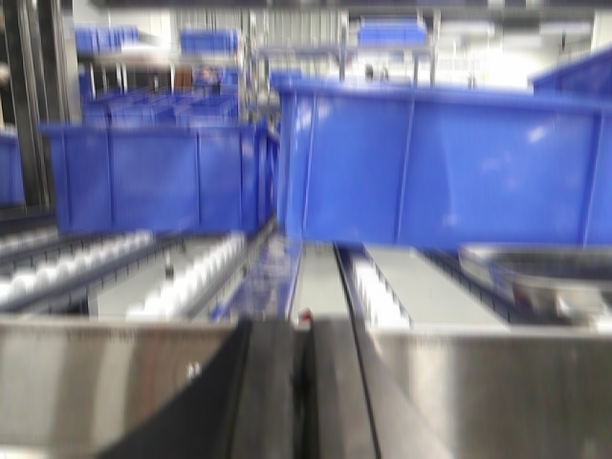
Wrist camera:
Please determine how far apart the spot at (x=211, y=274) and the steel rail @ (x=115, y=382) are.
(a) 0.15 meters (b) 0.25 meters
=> b
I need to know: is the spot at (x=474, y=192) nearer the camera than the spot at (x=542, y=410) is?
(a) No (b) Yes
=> a
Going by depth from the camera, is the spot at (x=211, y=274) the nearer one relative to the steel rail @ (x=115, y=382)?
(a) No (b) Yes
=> a
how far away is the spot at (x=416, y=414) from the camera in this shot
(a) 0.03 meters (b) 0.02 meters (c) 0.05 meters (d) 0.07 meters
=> d
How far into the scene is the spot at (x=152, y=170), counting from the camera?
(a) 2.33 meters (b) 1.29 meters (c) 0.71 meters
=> c
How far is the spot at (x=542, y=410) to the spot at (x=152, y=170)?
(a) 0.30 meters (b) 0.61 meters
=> b
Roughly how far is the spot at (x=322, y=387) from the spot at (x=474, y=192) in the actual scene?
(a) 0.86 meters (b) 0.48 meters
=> b
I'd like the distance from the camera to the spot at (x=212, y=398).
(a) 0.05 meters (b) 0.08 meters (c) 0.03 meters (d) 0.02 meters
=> b
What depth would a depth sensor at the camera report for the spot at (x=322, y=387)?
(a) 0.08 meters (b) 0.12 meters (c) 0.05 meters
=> a
